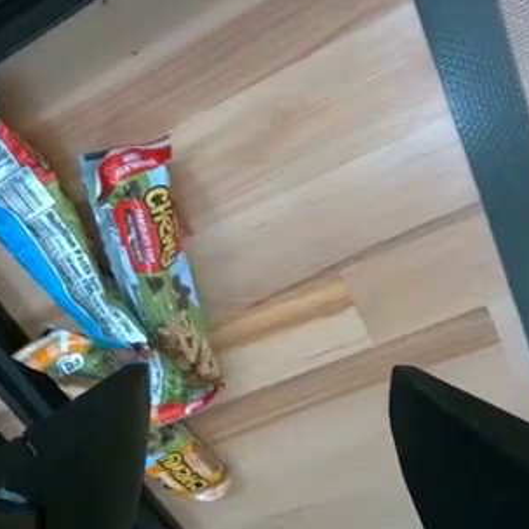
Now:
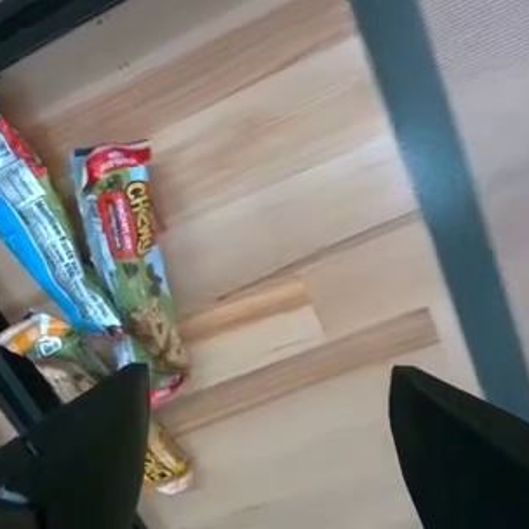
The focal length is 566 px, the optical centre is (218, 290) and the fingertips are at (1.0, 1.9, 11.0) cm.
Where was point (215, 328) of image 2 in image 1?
[251, 335]
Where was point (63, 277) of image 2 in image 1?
[81, 293]
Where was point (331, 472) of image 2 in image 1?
[377, 475]
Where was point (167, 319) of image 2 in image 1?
[198, 331]
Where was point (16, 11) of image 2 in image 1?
out of view
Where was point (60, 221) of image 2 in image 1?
[73, 232]
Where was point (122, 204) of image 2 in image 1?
[142, 214]
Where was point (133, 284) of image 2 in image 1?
[158, 298]
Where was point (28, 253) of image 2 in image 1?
[41, 268]
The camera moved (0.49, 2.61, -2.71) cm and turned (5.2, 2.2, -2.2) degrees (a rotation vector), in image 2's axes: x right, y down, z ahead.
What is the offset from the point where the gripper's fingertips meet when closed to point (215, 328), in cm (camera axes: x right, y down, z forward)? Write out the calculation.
In image 1: (251, 335)
Lens distortion: small
With the camera's turn undone = (251, 335) rotated by (-5.2, -2.2, 2.2) degrees = (227, 388)
Disparity in y = 388 - 328 = 60 px
Pixels from centre = 388 - 290 = 98 px
Depth = (focal length * move down - pixels from centre * move ahead) / disparity = (566 * 2.61 - 98 * (-2.71)) / 60 = (1477.26 - (-265.58)) / 60 = 1742.84 / 60 = 29.0 cm
Right of the camera = (x - centre x) * depth / focal length = (215 - 218) * 29.0 / 566 = -0.2 cm
Down from the camera = (y - centre y) * depth / focal length = (328 - 290) * 29.0 / 566 = 1.9 cm
Offset = (right, down, depth) - fingertips = (-0.2, 1.9, 29.0) - (1.0, 1.9, 11.0) = (-1.2, 0.0, 18.0) cm
Between the fingers? no
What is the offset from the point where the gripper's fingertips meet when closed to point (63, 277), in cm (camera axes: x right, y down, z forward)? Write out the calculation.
In image 1: (81, 293)
Lens distortion: small
With the camera's turn undone = (81, 293) rotated by (-5.2, -2.2, 2.2) degrees = (56, 339)
Disparity in y = 339 - 277 = 62 px
Pixels from centre = 339 - 290 = 49 px
Depth = (focal length * move down - pixels from centre * move ahead) / disparity = (566 * 2.61 - 49 * (-2.71)) / 62 = (1477.26 - (-132.79)) / 62 = 1610.05 / 62 = 26.0 cm
Right of the camera = (x - centre x) * depth / focal length = (63 - 218) * 26.0 / 566 = -7.1 cm
Down from the camera = (y - centre y) * depth / focal length = (277 - 290) * 26.0 / 566 = -0.6 cm
Offset = (right, down, depth) - fingertips = (-7.1, -0.6, 26.0) - (1.0, 1.9, 11.0) = (-8.1, -2.5, 15.0) cm
Between the fingers? no
